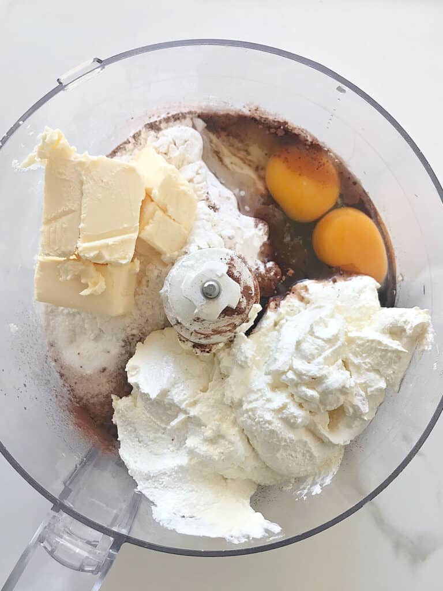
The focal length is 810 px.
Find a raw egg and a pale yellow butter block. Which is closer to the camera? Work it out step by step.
Raw egg: at (302, 182), depth: about 43.0 cm
Pale yellow butter block: at (59, 192), depth: about 36.8 cm
Comparison: 36.8 < 43.0
Closer: pale yellow butter block
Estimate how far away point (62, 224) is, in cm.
37.0
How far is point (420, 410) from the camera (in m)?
0.405
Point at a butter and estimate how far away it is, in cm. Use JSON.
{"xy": [87, 202], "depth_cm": 36.5}
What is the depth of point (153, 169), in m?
0.392
